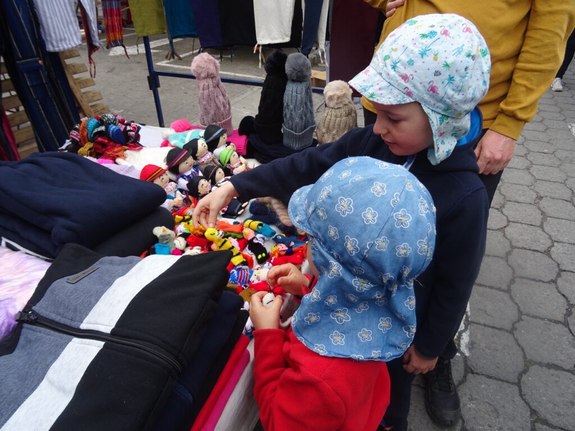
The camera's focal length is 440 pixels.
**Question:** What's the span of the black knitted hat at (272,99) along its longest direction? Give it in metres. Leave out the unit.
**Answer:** 0.27

